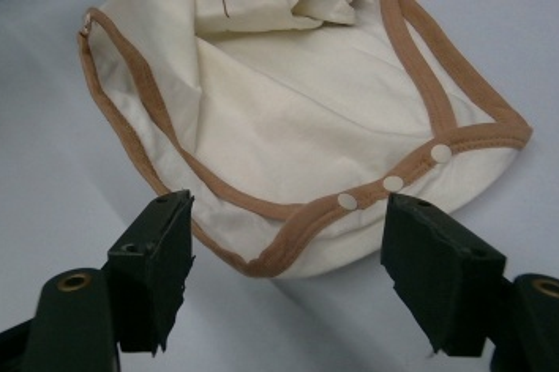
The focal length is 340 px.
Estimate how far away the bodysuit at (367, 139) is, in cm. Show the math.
Actual size ≈ 20.0 cm
Edge pixels: (120, 139), (529, 139)
Size in pixels = 529 − 120 = 409 px
Depth = focal length × actual size ÷ size in pixels = 340 × 20.0 ÷ 409 = 16.6 cm
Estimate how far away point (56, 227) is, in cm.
17.5
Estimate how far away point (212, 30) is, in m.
0.222
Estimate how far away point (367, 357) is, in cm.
12.7
